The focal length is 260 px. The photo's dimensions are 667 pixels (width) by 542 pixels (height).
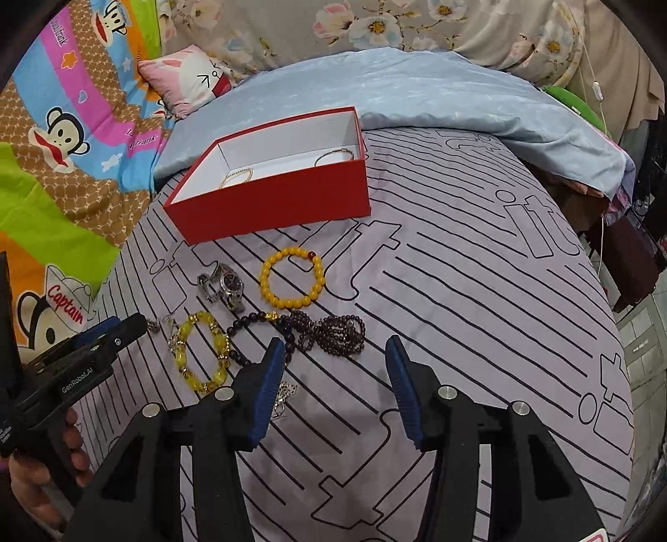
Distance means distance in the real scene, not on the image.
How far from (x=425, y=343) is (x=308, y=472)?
0.121 m

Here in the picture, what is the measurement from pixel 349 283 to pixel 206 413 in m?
0.164

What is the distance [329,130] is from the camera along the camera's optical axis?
0.339 metres

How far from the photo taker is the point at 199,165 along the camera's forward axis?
30.5cm

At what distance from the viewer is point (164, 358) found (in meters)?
0.204

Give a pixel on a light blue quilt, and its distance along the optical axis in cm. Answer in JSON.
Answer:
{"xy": [396, 92], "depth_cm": 42.5}

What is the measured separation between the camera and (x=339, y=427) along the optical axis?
0.152 meters

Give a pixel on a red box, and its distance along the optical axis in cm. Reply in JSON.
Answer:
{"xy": [275, 200], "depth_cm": 23.9}

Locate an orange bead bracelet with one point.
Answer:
[292, 277]

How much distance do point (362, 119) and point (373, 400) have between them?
1.316ft

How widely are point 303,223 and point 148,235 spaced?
272 millimetres

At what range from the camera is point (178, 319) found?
8.98 inches

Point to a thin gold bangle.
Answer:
(334, 156)

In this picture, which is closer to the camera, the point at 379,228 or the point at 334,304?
the point at 334,304

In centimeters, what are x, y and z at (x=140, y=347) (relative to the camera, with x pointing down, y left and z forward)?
(7.3, 21.2, 21.6)

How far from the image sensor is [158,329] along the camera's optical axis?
0.225m

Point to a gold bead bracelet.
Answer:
(238, 176)

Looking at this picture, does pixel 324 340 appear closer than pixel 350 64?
Yes

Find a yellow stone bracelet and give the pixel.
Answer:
(202, 355)

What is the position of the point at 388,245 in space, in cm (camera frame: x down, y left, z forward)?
(-3.2, -4.9, 23.0)

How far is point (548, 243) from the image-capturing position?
0.195 metres

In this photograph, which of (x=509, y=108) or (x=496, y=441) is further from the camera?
(x=509, y=108)

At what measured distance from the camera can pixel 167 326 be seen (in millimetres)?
226
